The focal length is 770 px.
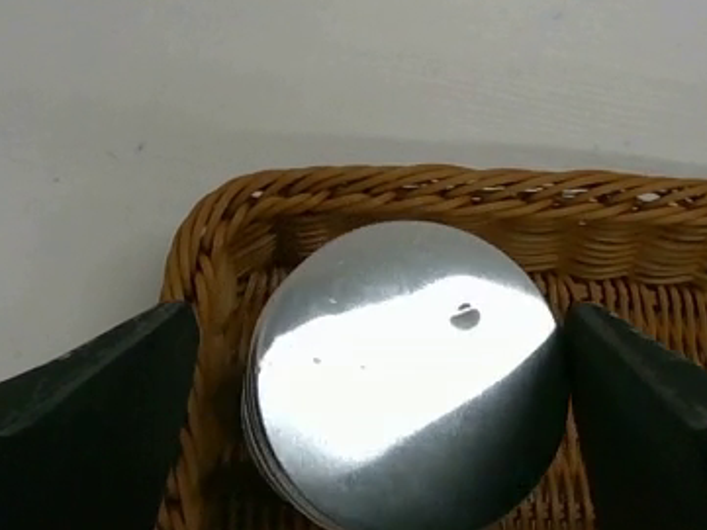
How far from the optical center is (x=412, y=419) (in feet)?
0.429

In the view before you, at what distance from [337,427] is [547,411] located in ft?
0.122

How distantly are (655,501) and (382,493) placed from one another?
0.047 meters

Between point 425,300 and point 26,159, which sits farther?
point 26,159

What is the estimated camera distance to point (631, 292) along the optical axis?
0.300 m

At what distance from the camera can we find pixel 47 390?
0.334 ft

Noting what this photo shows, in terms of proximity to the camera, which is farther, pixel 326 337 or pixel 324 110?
pixel 324 110

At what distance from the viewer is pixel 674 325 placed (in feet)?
0.984

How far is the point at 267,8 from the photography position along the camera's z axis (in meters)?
0.330

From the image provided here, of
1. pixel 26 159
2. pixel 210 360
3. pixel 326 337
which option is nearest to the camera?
pixel 326 337

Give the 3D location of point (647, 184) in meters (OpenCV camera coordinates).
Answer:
(0.102, -0.028, 0.257)

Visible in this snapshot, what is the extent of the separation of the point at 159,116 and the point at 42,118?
0.148 ft

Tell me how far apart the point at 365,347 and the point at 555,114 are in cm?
23.1

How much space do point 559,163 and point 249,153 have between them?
13.1cm

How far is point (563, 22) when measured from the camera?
1.130ft

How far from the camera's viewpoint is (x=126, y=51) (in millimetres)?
317

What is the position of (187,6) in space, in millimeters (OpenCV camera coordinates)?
(-71, -110, 326)

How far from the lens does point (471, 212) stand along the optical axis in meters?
0.252

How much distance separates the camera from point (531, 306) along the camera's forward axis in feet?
0.455

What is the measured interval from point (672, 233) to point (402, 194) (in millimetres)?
102

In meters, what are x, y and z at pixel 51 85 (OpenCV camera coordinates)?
(-0.121, -0.072, 0.310)

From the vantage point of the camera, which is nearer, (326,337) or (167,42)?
(326,337)

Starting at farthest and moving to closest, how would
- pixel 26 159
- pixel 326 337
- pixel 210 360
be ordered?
pixel 26 159
pixel 210 360
pixel 326 337
